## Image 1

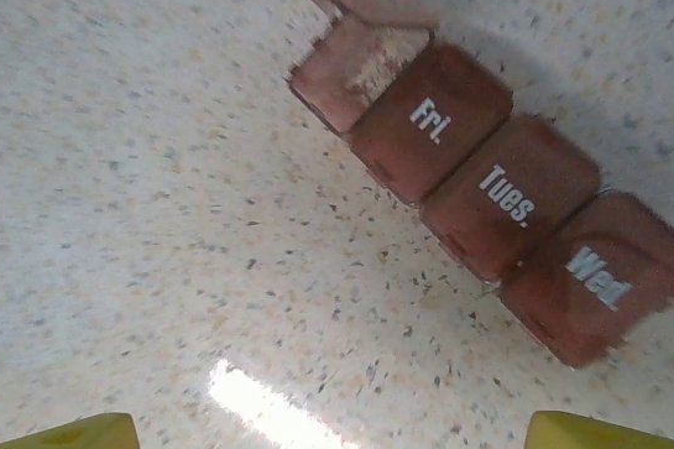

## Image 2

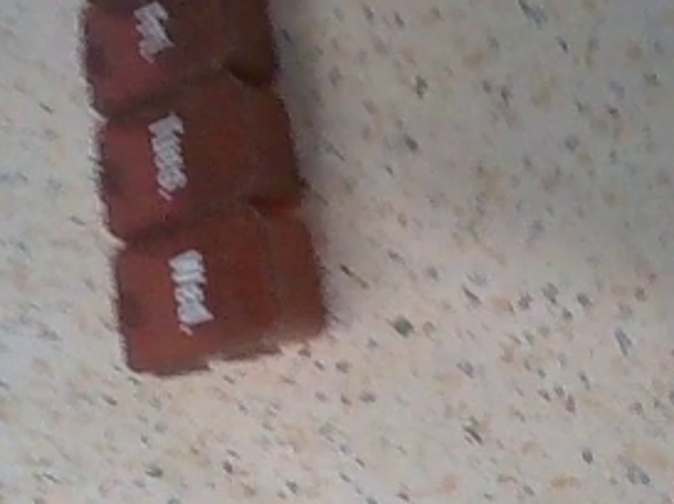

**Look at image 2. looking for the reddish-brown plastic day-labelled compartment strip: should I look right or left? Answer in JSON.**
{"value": "left"}

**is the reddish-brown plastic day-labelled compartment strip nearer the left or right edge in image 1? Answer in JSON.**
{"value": "right"}

